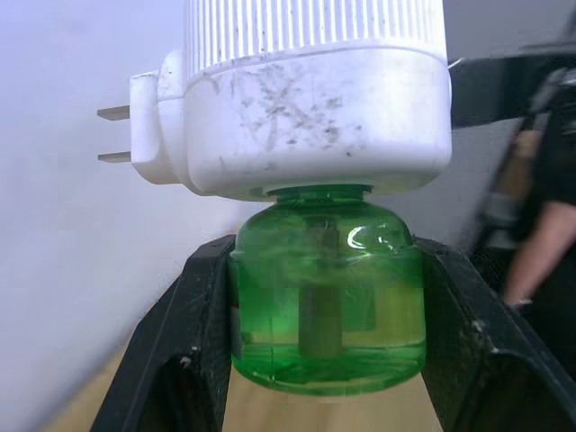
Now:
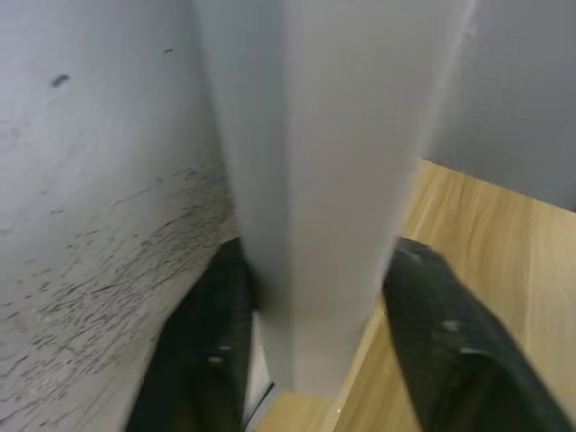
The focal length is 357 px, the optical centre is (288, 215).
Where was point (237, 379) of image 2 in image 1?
on the gripper
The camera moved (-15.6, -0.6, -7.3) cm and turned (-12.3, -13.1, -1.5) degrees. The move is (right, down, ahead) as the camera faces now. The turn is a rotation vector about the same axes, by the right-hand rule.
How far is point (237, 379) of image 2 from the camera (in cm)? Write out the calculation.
In image 1: it moves with the camera, so can't triangulate
Estimated depth ≈ 6.3 cm
